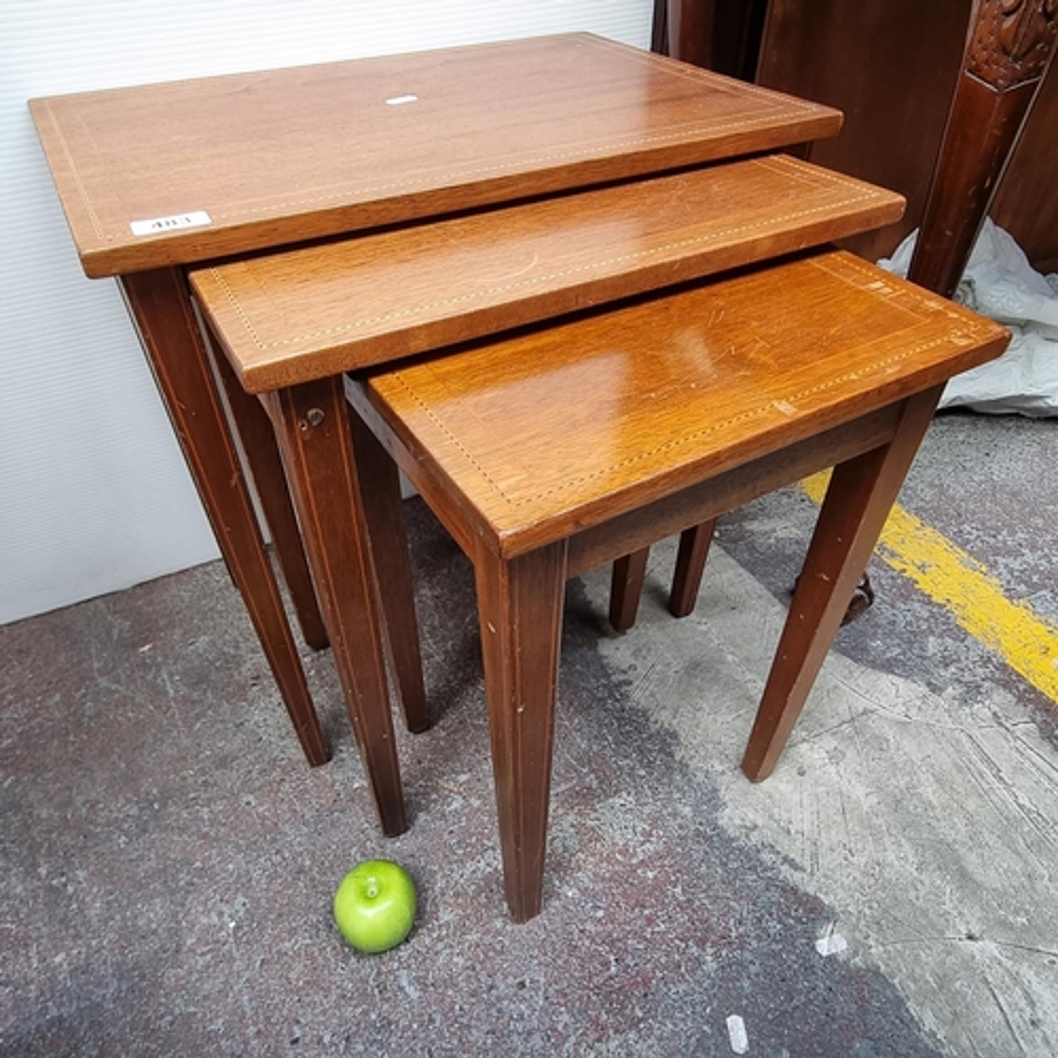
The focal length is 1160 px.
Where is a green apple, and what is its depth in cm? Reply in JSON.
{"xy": [375, 906], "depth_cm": 94.1}
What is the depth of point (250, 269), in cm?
78.2
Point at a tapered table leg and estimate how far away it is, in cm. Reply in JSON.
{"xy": [221, 477], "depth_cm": 88.3}
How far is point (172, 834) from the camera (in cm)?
106.0
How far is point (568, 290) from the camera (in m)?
0.766
